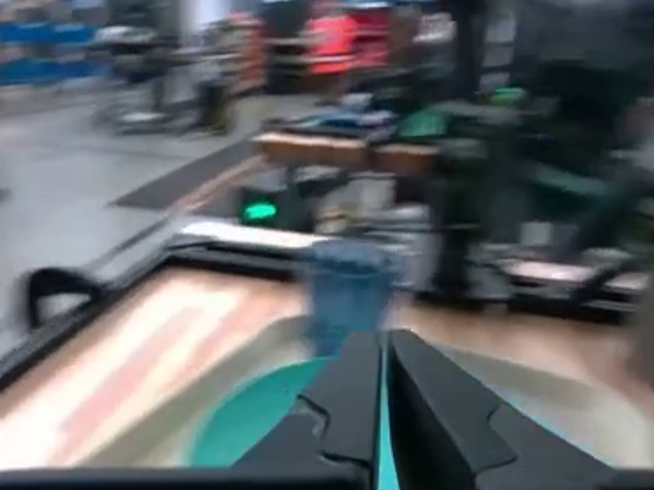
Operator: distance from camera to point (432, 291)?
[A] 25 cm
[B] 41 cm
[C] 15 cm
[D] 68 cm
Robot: D
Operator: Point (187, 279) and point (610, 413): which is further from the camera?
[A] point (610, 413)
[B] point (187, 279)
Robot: B
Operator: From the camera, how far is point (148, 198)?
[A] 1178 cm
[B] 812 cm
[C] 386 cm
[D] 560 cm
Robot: C
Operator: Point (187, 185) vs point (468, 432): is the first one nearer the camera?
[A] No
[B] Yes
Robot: A
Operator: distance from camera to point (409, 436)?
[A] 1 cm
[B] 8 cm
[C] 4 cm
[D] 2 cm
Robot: B
